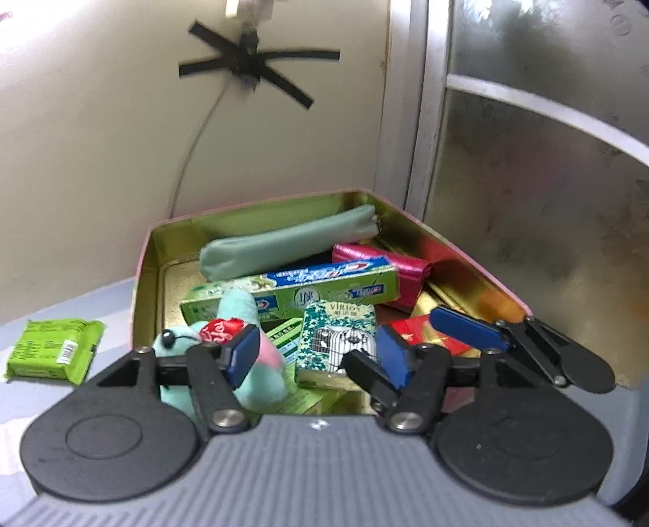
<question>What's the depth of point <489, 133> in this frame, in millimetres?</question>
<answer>384 mm, roughly.</answer>
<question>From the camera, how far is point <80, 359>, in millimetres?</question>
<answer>I'd estimate 220 mm.</answer>
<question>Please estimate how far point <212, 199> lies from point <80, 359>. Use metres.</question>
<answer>Approximately 0.267 m.</answer>
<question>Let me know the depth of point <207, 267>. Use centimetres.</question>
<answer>30.6 cm from the camera.</answer>
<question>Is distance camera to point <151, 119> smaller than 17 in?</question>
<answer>Yes</answer>
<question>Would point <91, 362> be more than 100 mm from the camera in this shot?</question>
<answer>Yes</answer>
